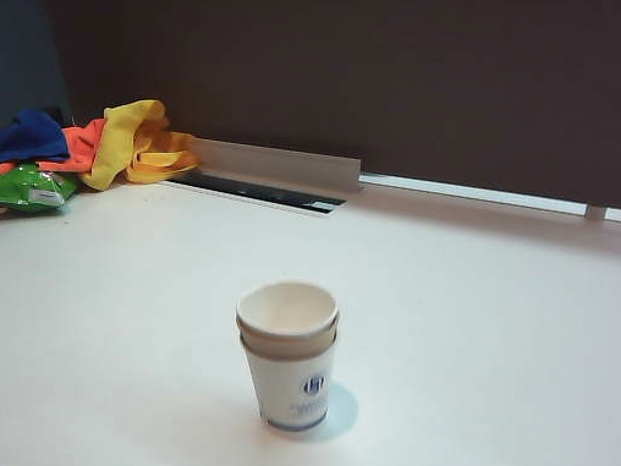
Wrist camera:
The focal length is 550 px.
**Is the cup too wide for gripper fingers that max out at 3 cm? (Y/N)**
Y

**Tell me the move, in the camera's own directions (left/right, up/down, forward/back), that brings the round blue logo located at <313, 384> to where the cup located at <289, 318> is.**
left by 1.4 cm, up by 4.7 cm, forward by 4.0 cm

